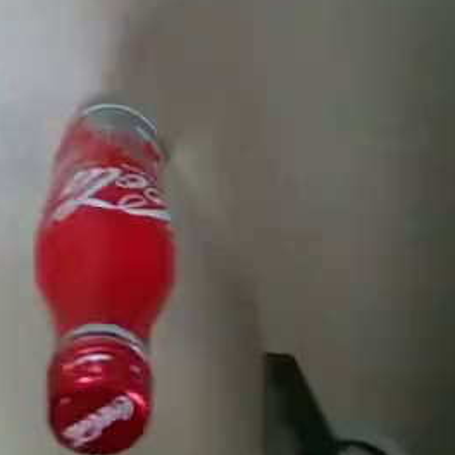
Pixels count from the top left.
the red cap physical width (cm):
3
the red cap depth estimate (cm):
17
